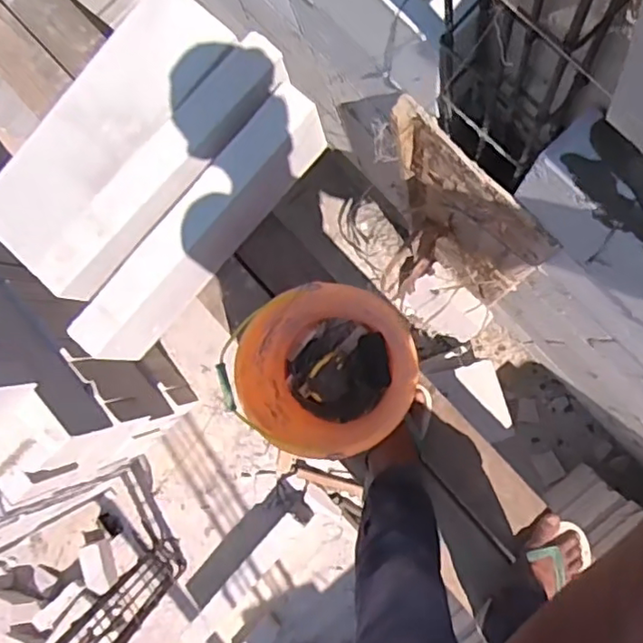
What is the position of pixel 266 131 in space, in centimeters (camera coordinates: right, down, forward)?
(-9.6, -33.3, 107.1)

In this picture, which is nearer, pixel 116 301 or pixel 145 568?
pixel 116 301

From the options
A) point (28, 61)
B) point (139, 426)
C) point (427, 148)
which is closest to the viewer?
point (427, 148)

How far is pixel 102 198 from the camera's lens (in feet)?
3.490

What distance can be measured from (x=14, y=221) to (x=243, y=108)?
18.04 inches

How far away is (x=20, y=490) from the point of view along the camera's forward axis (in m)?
1.405

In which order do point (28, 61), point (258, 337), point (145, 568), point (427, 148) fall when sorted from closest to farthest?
point (427, 148), point (258, 337), point (28, 61), point (145, 568)

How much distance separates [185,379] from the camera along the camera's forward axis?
6.924 ft

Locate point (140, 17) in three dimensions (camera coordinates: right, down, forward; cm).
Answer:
(-34.5, -58.0, 116.7)

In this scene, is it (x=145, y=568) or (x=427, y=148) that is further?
(x=145, y=568)

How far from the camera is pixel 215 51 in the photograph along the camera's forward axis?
1.109 metres

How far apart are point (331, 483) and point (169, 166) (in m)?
1.277

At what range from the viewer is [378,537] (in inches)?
34.86

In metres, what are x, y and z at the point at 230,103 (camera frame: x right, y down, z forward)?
(-0.164, -0.392, 1.099)

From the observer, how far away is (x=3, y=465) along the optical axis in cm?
140.2

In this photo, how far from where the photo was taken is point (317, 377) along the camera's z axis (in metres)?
1.139

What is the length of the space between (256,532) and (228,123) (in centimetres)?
142.0

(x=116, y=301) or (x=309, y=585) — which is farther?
(x=309, y=585)

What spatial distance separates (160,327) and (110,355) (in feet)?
0.454

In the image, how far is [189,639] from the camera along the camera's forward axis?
1.975 metres

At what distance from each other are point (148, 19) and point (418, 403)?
2.943ft

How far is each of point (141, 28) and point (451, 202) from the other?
68.1cm

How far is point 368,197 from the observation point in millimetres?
2058
